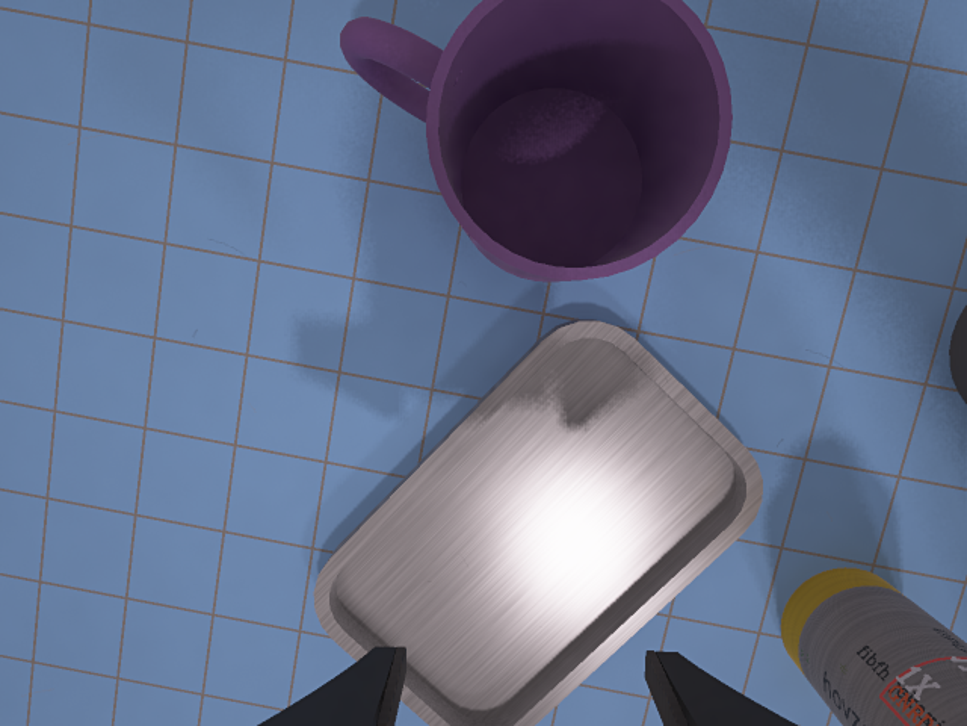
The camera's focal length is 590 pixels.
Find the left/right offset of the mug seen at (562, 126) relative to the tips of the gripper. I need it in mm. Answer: right 18 millimetres
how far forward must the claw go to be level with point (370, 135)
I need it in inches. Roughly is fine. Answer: 4 inches
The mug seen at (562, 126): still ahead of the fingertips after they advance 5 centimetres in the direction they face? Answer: yes
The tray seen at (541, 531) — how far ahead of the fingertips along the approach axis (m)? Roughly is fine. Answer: 0.09 metres
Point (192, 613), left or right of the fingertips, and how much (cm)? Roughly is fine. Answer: left 14 centimetres
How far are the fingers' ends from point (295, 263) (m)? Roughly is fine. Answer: 0.16 metres
